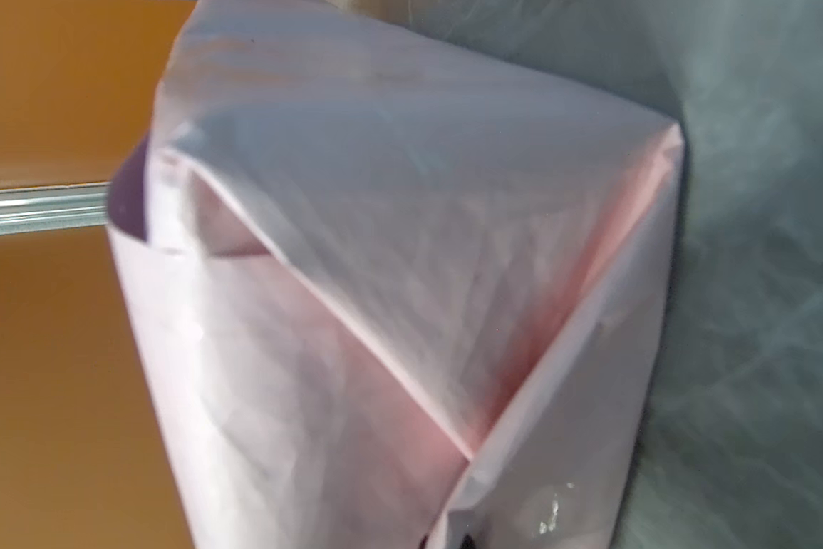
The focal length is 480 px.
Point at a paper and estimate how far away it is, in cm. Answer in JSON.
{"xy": [321, 225], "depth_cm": 6.6}
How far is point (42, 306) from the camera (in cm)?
65.6
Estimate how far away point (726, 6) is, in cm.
7.1
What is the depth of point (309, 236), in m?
0.07
